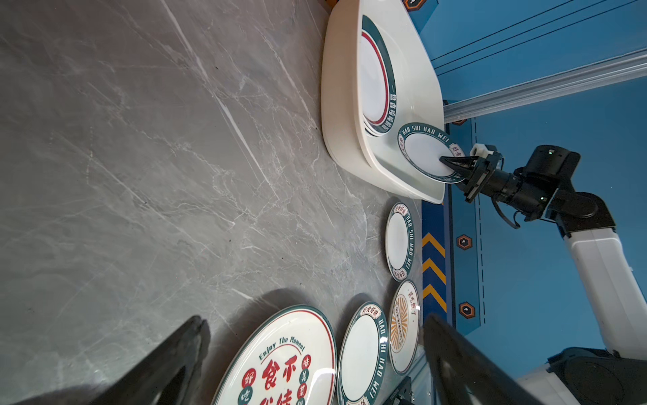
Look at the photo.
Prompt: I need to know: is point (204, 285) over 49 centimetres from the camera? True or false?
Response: false

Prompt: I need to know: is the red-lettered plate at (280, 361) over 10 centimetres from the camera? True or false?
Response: true

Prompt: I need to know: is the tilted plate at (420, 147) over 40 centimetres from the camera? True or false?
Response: true

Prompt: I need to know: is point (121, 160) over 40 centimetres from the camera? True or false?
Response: false

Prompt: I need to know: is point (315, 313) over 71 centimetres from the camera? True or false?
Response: false

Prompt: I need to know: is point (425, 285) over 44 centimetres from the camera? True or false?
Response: true

